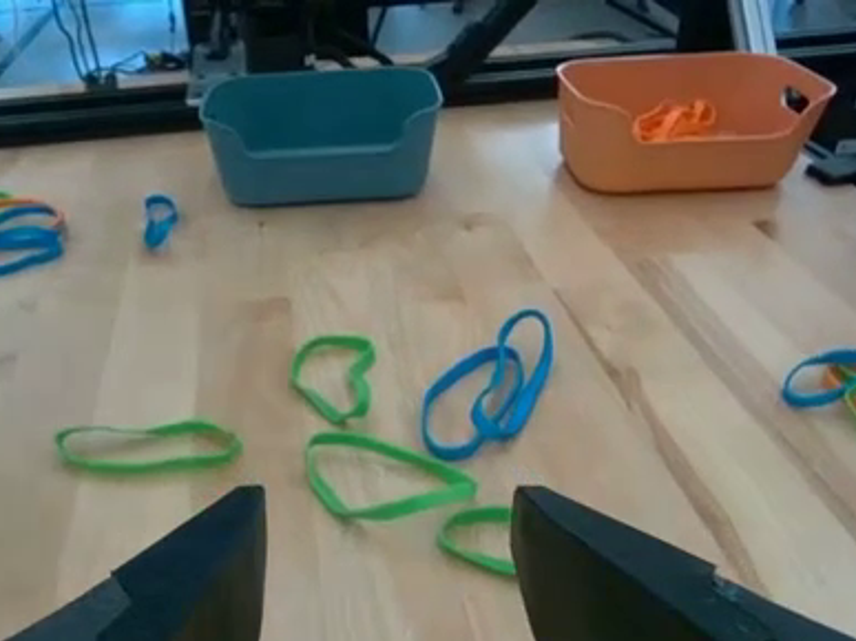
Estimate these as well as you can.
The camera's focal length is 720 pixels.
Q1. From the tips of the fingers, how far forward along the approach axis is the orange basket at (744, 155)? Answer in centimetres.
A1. ~37.2cm

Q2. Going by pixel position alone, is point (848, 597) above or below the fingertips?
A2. below

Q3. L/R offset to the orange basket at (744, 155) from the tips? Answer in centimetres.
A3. right: 24.6cm

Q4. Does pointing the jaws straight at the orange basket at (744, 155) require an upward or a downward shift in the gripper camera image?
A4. up

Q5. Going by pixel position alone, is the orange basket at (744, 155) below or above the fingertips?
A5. above

